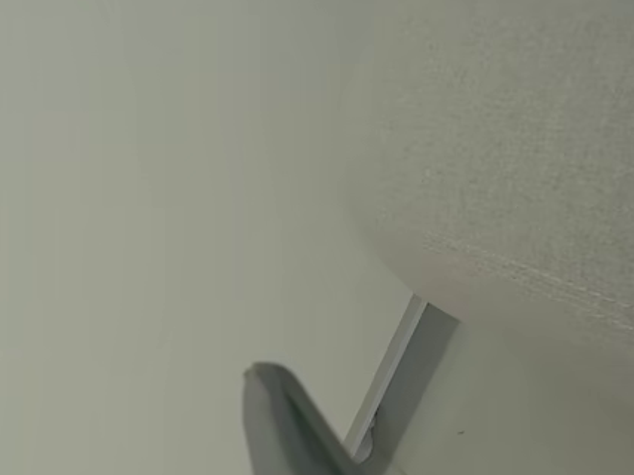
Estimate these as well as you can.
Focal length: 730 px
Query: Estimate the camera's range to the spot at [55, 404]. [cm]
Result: 72.7
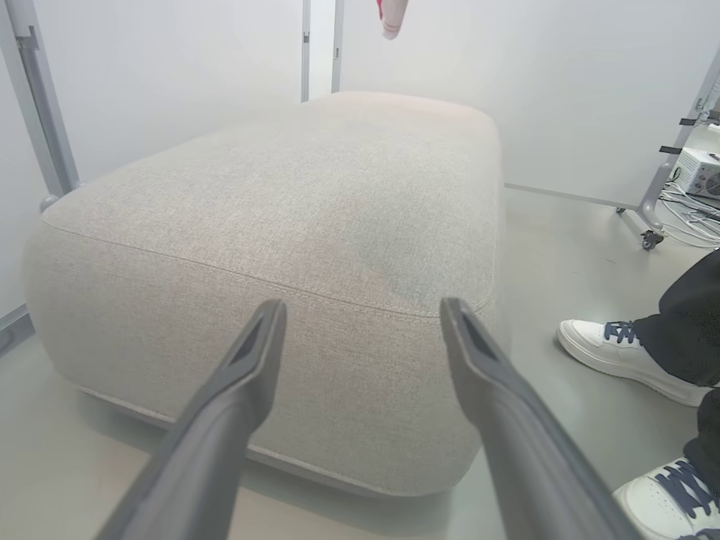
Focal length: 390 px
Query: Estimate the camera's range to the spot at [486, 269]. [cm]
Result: 38.2
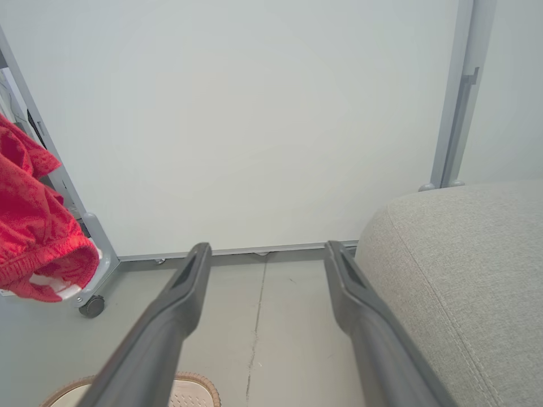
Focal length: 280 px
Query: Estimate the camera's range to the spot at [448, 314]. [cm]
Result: 25.9
